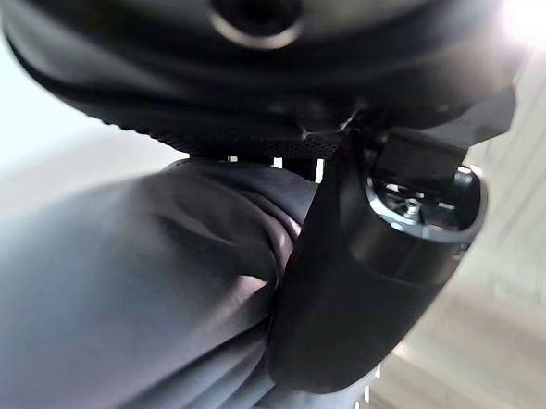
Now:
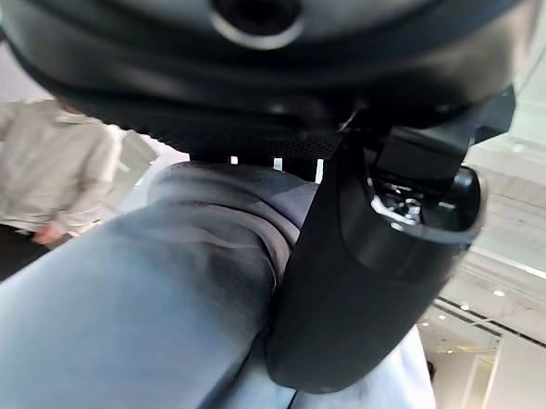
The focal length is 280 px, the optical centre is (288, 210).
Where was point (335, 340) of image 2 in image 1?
on the gripper
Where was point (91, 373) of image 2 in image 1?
out of view
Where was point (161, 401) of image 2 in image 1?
out of view
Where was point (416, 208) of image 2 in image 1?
on the gripper
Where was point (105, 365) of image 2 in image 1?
out of view
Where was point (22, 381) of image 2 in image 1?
out of view
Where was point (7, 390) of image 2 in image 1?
out of view
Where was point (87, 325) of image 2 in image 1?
out of view
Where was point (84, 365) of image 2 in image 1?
out of view
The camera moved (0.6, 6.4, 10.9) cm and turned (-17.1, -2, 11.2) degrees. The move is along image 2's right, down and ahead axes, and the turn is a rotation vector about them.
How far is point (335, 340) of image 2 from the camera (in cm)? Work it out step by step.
In image 1: it moves with the camera, so can't triangulate
Depth by eye ~ 8.0 cm
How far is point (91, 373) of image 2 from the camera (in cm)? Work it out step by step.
In image 1: out of view, so can't triangulate
Depth by eye ~ 7.3 cm
